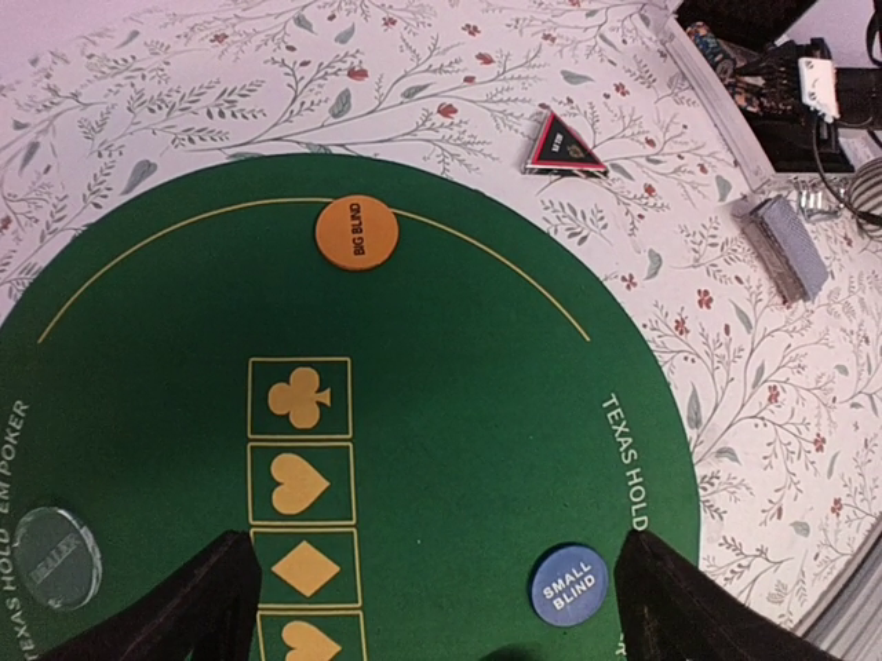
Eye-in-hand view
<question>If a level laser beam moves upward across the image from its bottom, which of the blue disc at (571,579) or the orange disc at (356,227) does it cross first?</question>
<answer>The blue disc</answer>
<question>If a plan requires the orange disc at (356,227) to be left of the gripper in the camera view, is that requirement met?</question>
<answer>Yes</answer>
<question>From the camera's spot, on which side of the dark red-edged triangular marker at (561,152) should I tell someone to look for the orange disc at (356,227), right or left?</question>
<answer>Left</answer>
